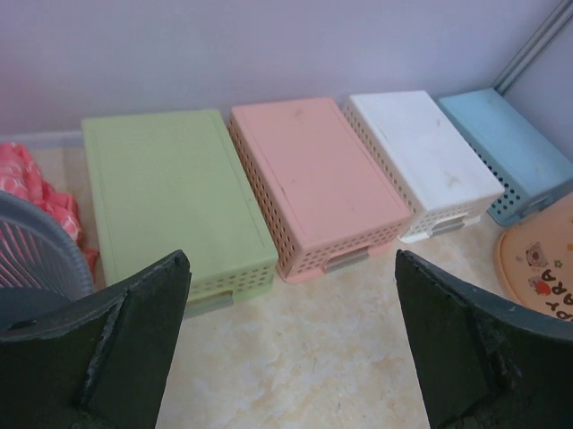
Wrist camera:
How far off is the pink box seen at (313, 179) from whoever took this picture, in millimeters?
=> Roughly 508mm.
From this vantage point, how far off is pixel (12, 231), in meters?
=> I'd say 0.177m.
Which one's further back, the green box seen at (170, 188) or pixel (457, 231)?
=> Pixel (457, 231) lies farther out.
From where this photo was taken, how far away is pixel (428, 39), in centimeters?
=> It's roughly 63.6cm from the lens.
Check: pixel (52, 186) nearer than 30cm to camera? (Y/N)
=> N
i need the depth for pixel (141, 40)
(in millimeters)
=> Approximately 460mm.
